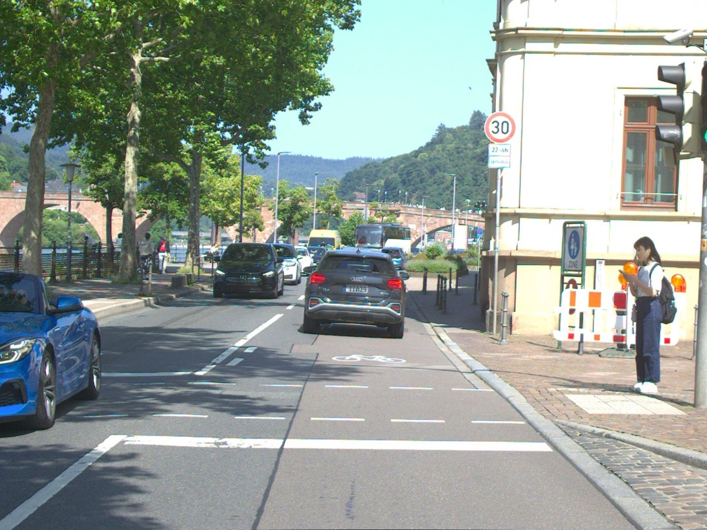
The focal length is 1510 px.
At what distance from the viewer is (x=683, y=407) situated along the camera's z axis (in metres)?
14.7

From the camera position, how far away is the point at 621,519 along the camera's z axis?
8.68m

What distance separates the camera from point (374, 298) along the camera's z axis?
25523 mm

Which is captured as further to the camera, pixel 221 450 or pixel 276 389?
pixel 276 389

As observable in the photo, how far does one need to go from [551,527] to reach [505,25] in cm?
2535

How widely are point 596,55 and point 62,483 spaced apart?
20.4 meters

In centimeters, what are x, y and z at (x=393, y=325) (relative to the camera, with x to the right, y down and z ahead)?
(68, 103, 2595)

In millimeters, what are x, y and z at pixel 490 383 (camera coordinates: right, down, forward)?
(1595, 1376, 17645)

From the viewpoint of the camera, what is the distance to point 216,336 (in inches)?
994

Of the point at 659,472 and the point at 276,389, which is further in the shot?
the point at 276,389

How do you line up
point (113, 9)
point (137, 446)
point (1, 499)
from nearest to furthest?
point (1, 499)
point (137, 446)
point (113, 9)

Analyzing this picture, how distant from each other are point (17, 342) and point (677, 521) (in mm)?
5852

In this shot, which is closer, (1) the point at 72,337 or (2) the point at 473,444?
(2) the point at 473,444

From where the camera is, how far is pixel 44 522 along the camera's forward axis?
27.1 ft

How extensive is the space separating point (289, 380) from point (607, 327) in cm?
1209

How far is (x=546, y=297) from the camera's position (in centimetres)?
2825

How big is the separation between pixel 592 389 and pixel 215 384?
13.6 feet

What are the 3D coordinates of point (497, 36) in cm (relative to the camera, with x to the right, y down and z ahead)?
(267, -420, 2795)

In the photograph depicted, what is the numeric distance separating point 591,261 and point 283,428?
13.0 meters

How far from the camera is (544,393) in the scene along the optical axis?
51.5 feet

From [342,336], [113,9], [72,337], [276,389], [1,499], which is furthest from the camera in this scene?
[113,9]

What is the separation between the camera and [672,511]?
870cm

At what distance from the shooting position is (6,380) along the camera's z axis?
1188 centimetres
